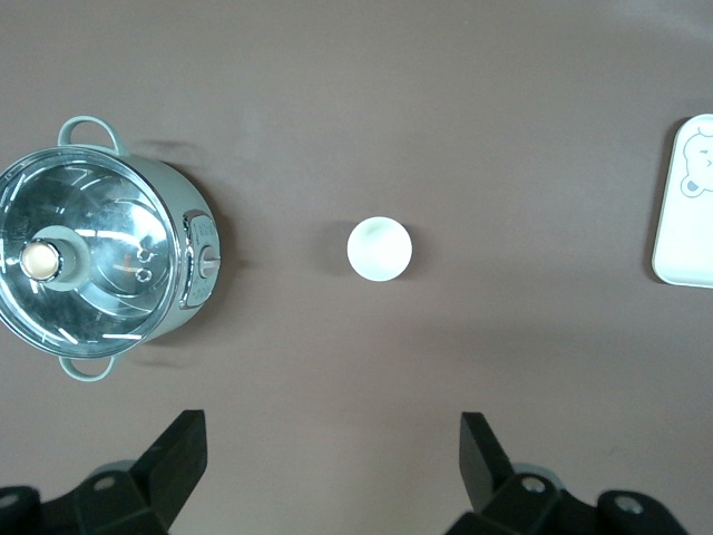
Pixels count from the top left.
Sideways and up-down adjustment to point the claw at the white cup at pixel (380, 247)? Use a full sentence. The planar move that aligns the end effector with the white cup at pixel (380, 247) is 1.4 in to the right and 2.3 in up.
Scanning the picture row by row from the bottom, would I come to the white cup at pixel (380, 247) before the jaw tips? No.
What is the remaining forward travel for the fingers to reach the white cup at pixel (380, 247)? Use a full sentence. Moving straight along its axis, the tool tip reaches the level of the white cup at pixel (380, 247) after 15.0 in.
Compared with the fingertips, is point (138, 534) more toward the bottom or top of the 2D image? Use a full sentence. Point (138, 534) is closer to the bottom edge than the fingertips.
